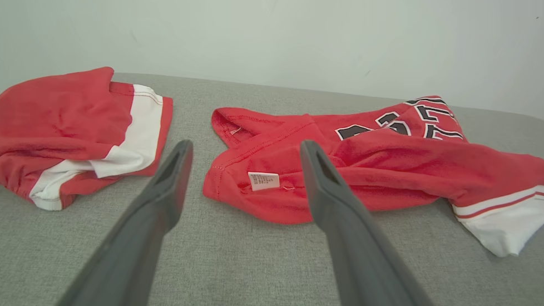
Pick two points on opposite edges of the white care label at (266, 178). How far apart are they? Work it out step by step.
Real size ≈ 2.4 cm
Endpoints: (251, 181), (278, 177)
Apparent size = sqrt((278 - 251)^2 + (181 - 177)^2) = 27 px
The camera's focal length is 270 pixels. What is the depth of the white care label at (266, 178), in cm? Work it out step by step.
Distance from the camera = focal length * real size / apparent size = 270 * 2.4 / 27 = 24.0 cm
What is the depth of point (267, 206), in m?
0.229
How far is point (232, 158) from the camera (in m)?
0.267
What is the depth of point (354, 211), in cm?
7.3
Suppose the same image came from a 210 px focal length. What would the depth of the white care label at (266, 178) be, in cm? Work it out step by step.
Distance from the camera = focal length * real size / apparent size = 210 * 2.4 / 27 = 18.7 cm
